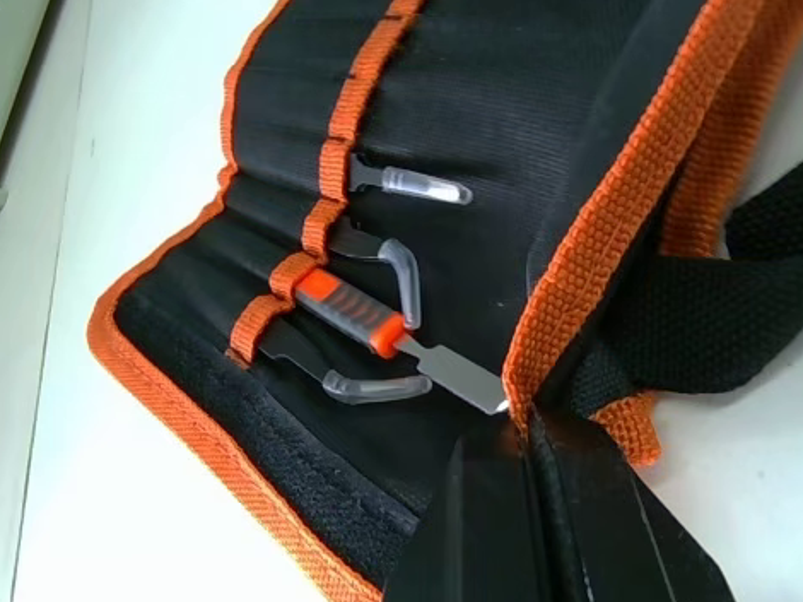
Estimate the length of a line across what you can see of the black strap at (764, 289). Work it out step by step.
Actual size ≈ 2.0 cm
Opposite edges: (726, 224), (792, 336)
Size in pixels = √((792 − 726)² + (336 − 224)²) = 130 px
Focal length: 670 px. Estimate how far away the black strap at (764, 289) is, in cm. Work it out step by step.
Depth = focal length × actual size / size in pixels = 670 × 2.0 / 130 = 10.3 cm
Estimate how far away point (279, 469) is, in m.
0.13
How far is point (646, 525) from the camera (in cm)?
6.8
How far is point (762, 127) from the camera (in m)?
0.11
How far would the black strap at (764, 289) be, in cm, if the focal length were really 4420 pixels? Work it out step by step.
Depth = focal length × actual size / size in pixels = 4420 × 2.0 / 130 = 68.0 cm
